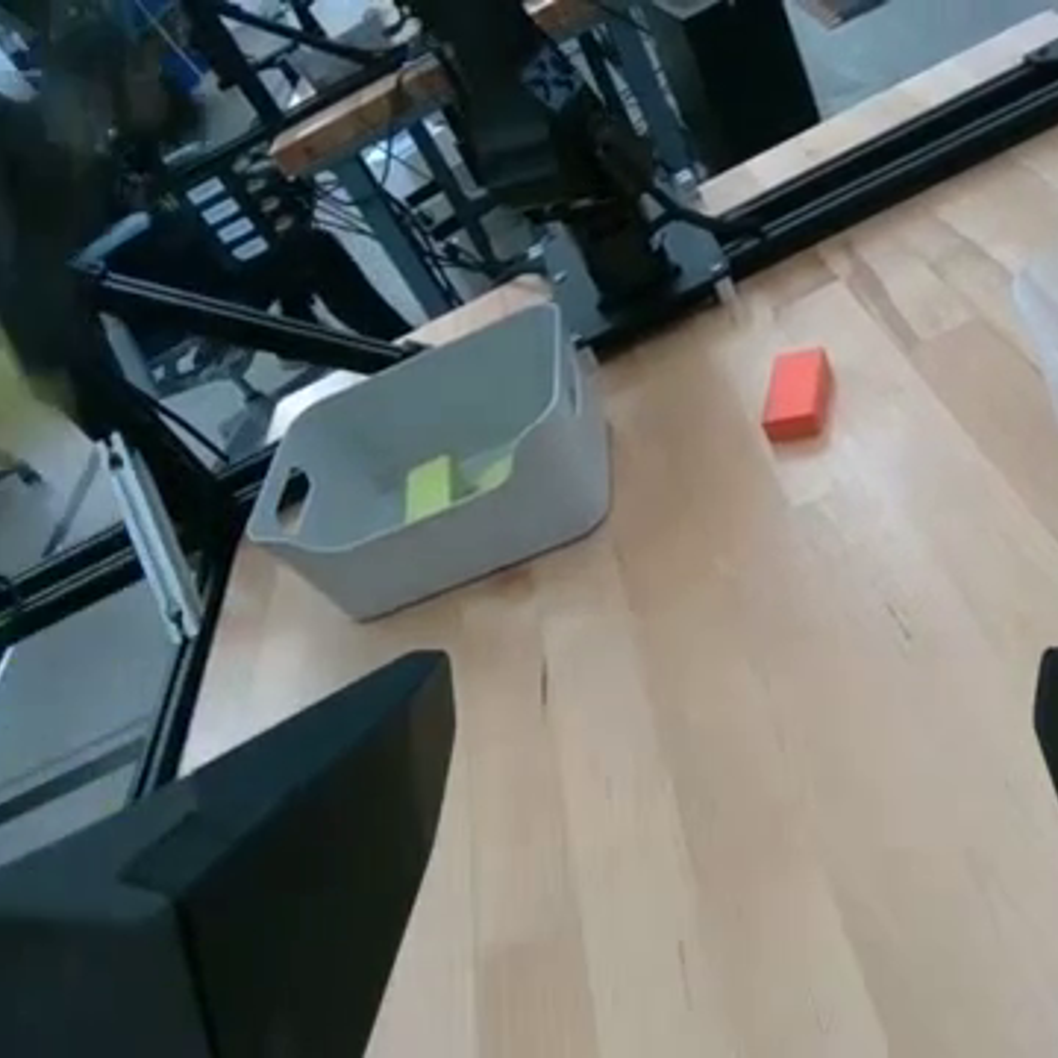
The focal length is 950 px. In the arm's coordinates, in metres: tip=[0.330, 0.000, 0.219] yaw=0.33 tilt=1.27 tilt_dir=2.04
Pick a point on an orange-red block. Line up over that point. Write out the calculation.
Orange-red block: pixel (803, 368)
Spot straight below the gripper: below the image
Error right in the image ≈ -0.020 m
Error up in the image ≈ 0.395 m
Image right, in the arm's axes = (cos(yaw), sin(yaw)) = (cos(0.33), sin(0.33)) = (0.946, 0.324)
Image up, in the arm's axes = (-sin(yaw), cos(yaw)) = (-0.324, 0.946)
Move = error right * image right + error up * image up = -0.020 * (0.946, 0.324) + 0.395 * (-0.324, 0.946) = (-0.147, 0.367) m
Goal = tip + move = (0.330, 0.000) + (-0.147, 0.367) = (0.183, 0.367) m
Distance to move = sqrt((-0.147)^2 + 0.367^2) = 0.395 m
Lined up before the move (within 0.02 m)? 0.395 >= 0.02, so no
